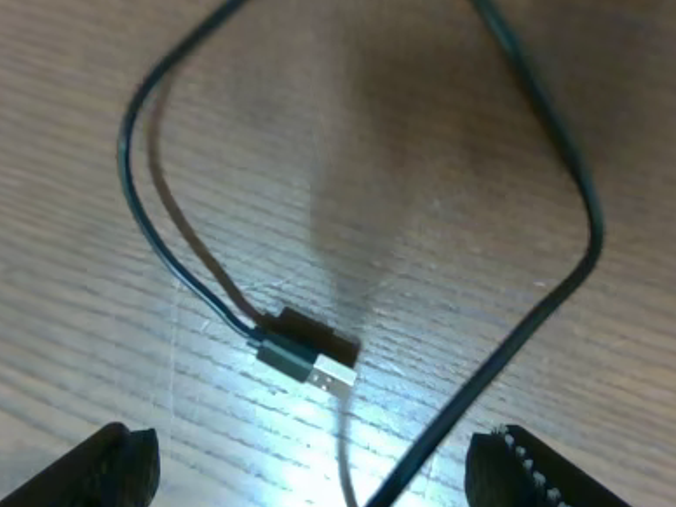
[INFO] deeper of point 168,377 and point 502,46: point 168,377
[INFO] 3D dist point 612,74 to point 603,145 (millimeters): 18
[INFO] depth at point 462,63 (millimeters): 153
